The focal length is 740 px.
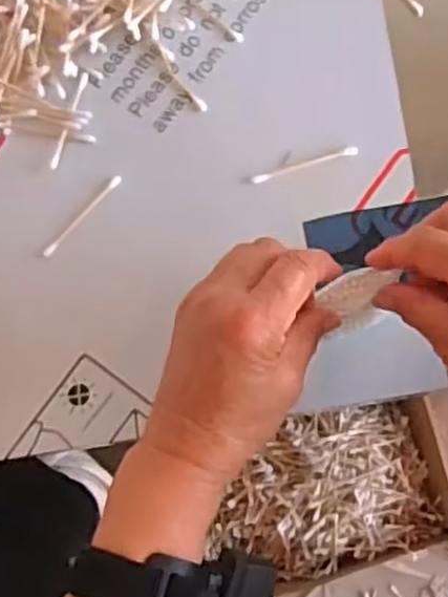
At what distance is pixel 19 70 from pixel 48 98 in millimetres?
28

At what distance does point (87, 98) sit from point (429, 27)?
23.5 cm

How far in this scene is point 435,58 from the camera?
1.580ft

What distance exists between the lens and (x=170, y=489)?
33.7cm

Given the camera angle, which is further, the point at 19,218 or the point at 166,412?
the point at 19,218

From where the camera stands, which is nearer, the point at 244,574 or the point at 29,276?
the point at 244,574

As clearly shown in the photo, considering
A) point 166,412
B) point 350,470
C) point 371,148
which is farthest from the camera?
point 350,470

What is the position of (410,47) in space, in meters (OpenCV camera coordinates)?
(0.126, -0.168, 0.487)

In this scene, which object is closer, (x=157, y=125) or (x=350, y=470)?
(x=157, y=125)

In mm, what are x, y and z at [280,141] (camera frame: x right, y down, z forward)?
(39, -104, 493)

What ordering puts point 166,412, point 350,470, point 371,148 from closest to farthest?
point 166,412 < point 371,148 < point 350,470

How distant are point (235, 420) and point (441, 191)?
225 millimetres

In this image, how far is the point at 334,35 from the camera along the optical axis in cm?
50.0

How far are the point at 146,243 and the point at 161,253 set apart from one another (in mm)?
12

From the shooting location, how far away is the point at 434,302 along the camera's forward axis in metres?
0.349

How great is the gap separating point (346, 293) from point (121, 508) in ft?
0.522

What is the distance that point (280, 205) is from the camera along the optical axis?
1.588 feet

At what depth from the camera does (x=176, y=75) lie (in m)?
0.516

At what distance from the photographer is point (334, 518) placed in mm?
804

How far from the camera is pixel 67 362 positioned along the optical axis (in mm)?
498

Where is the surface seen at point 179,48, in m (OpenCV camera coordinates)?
(-0.027, -0.169, 0.518)

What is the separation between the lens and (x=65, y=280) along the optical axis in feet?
1.660

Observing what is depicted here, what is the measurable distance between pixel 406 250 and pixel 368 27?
0.212 meters
